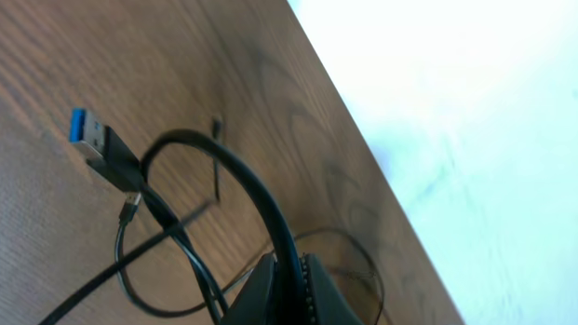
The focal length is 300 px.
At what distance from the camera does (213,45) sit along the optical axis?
1.228 feet

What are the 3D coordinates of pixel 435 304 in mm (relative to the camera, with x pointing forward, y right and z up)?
(713, 350, -340)

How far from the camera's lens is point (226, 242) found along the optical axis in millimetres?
384

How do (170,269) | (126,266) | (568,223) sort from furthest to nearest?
1. (568,223)
2. (170,269)
3. (126,266)

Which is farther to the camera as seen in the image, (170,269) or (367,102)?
(367,102)

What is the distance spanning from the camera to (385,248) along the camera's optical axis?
59.3 cm

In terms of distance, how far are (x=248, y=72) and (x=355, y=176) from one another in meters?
0.26

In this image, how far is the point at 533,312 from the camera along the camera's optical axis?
0.60 m

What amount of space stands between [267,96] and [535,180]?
38.0 centimetres

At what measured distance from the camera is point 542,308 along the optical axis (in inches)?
22.90

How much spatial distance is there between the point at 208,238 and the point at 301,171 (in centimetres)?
16.7

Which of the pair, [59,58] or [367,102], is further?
[367,102]

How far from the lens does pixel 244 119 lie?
1.312 feet

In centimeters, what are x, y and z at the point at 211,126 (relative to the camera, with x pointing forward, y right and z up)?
(37.2, -9.5, 4.5)

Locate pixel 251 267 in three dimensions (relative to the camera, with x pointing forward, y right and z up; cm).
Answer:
(40.6, -5.0, -14.2)

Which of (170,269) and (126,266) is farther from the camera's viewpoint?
(170,269)

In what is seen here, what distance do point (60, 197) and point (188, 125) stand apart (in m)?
0.14

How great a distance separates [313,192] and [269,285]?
404 mm

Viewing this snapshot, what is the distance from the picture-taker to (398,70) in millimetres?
412

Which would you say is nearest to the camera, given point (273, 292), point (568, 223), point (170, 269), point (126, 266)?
point (273, 292)

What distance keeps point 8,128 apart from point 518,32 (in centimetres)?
48.6

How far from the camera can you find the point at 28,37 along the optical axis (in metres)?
0.27

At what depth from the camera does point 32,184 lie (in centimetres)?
26.8
